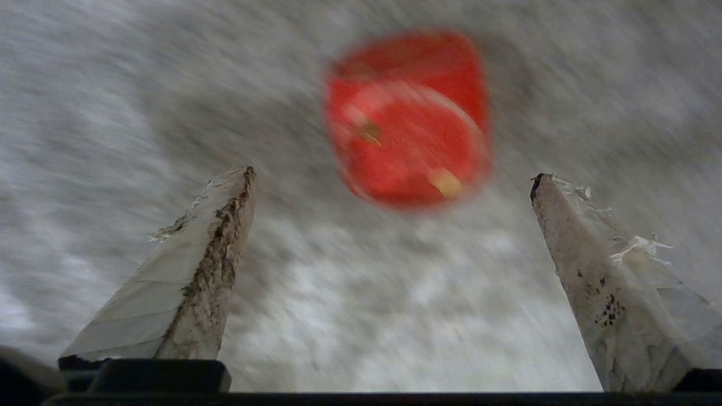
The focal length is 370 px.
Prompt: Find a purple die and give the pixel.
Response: I don't see the purple die anywhere in the frame.

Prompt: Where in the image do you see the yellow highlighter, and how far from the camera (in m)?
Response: I can't see the yellow highlighter here.

